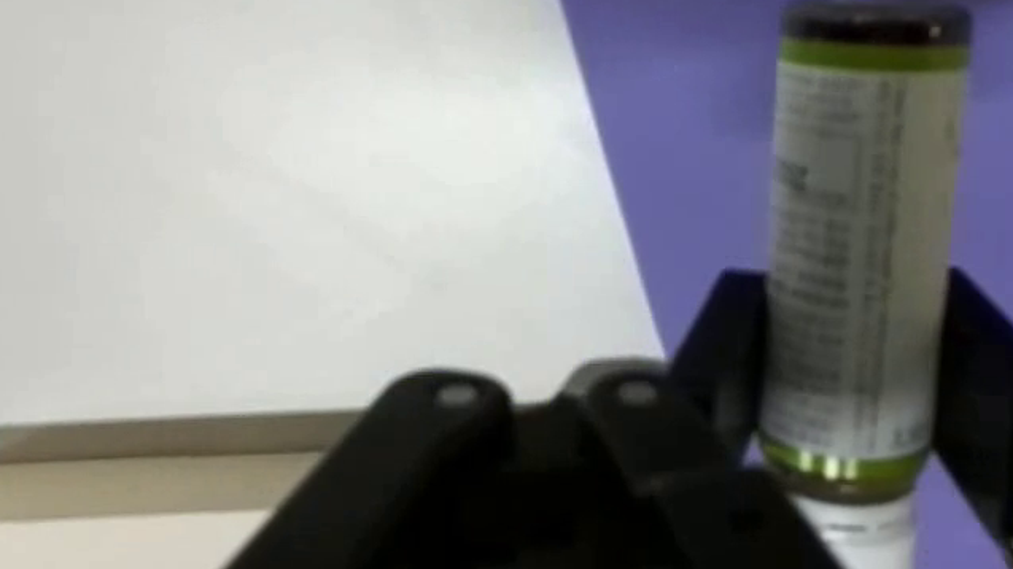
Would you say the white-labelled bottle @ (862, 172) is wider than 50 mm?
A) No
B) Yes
A)
